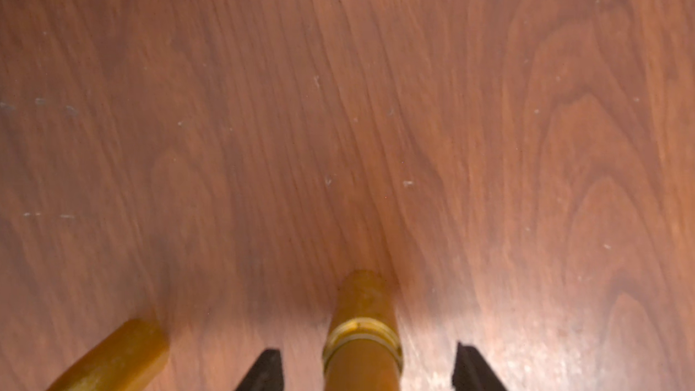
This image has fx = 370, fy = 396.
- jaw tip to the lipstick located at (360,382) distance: 2.5 centimeters
